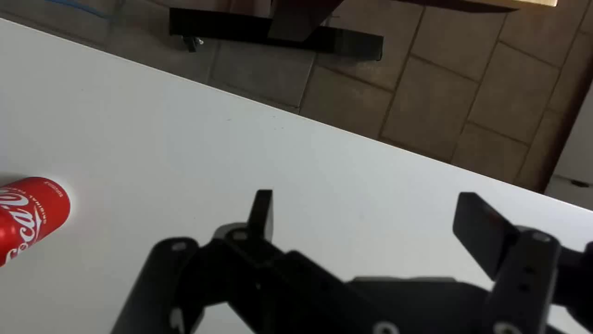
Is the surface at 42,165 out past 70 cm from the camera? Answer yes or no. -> no
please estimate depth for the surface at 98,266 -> 41.7 cm
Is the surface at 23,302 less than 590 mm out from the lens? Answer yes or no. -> yes
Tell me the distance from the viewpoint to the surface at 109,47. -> 108.1 cm
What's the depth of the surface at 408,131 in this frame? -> 126.7 cm
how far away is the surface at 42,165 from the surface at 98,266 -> 13.5 cm
